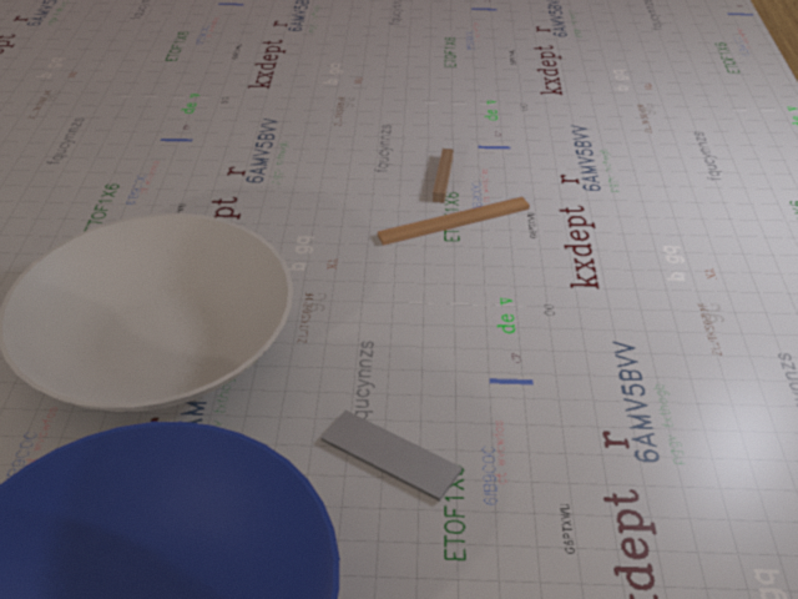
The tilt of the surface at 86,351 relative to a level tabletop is 2 deg.
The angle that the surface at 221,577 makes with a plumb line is 79 deg.
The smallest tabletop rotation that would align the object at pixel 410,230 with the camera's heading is 68 deg.
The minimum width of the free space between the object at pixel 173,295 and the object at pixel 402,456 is 57 millimetres.
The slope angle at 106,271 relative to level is 40 deg.
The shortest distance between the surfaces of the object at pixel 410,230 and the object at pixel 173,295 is 93 millimetres.
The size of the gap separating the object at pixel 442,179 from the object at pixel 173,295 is 152 millimetres.
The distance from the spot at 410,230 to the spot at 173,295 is 175 millimetres.
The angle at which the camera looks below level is 42 deg.
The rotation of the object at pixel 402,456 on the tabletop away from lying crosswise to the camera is 32 deg.
